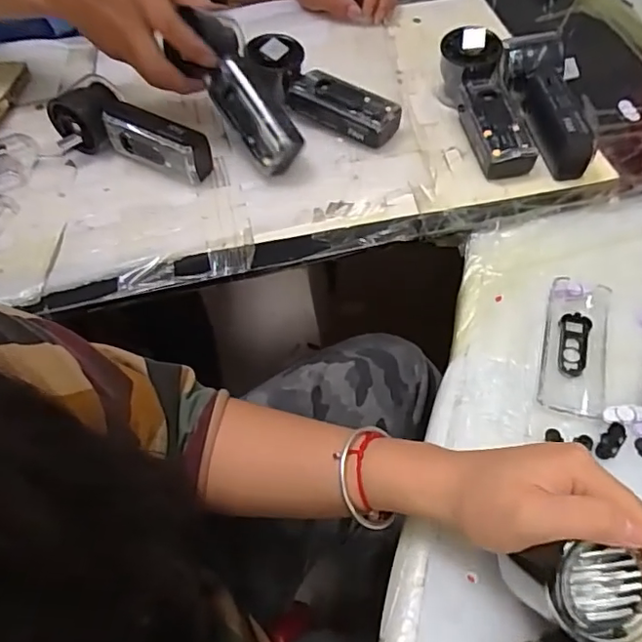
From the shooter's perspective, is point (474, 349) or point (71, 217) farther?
point (71, 217)

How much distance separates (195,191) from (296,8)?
1.148 ft

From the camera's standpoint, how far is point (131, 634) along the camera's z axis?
0.261 metres

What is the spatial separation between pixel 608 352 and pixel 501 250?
116mm

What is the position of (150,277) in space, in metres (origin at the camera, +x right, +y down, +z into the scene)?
(-0.141, -0.036, 0.466)

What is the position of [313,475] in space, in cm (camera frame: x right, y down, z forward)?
(-0.4, 9.5, 34.6)

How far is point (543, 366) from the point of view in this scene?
0.408 metres

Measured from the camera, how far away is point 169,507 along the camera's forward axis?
296 millimetres

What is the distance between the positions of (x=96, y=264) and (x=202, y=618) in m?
0.283

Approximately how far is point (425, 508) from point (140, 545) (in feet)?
0.495

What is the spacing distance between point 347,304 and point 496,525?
80.7 centimetres

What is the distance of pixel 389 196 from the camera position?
0.502m

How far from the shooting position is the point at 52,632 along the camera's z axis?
0.724 ft

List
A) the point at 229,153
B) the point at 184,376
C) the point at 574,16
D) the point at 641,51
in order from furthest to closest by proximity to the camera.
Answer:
the point at 574,16 > the point at 641,51 > the point at 229,153 > the point at 184,376

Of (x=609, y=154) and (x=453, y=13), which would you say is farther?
(x=453, y=13)

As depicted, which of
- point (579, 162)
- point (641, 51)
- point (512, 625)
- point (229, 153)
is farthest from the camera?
point (641, 51)

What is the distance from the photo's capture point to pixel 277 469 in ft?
1.154

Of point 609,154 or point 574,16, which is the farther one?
point 574,16

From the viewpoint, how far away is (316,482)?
13.63 inches

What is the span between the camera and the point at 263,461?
1.166 feet

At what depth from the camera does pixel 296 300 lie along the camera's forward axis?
1385 mm

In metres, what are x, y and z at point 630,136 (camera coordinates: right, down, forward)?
(0.298, -0.178, 0.541)

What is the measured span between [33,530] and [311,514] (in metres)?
0.176
